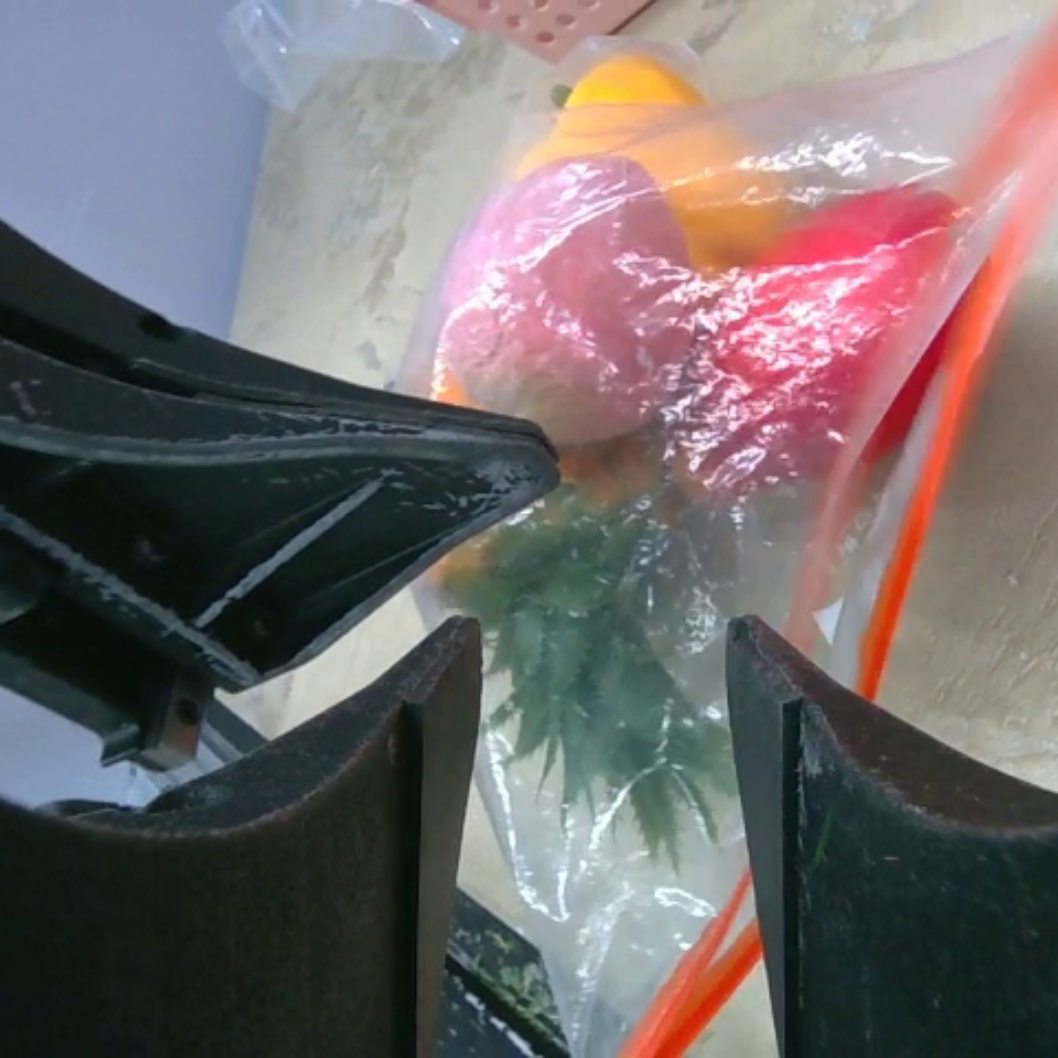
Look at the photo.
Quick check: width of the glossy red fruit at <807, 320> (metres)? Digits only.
0.041
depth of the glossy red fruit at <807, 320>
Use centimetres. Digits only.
20.2
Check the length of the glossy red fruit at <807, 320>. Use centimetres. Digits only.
8.1
